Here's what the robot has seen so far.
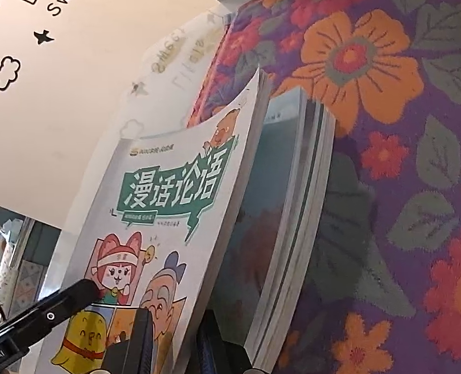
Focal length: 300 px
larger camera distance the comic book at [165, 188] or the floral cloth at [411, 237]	the comic book
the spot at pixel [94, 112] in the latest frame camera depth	135.2 cm
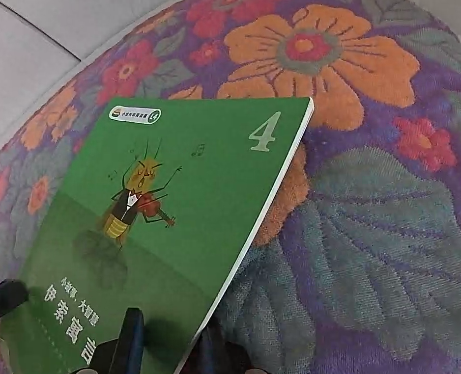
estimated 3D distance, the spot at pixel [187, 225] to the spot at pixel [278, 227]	3.8 cm
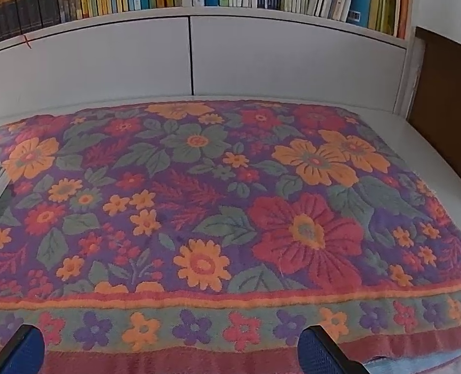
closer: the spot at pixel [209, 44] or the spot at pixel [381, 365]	the spot at pixel [381, 365]
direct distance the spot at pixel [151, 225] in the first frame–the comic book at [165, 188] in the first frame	2.5 cm
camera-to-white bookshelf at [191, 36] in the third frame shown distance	54.8 cm
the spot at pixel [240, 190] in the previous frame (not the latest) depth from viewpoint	12.3 cm
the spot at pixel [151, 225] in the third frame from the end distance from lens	18.0 cm
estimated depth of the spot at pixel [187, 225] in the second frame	12.7 cm
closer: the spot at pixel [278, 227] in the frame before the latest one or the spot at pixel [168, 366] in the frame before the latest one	the spot at pixel [168, 366] in the frame before the latest one
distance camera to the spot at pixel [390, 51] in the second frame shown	13.7 cm
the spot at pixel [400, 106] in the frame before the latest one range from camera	12.2 cm
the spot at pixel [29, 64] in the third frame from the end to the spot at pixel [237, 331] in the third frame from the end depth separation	101.9 cm
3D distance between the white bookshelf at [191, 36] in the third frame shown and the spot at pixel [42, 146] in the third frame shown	34.8 cm
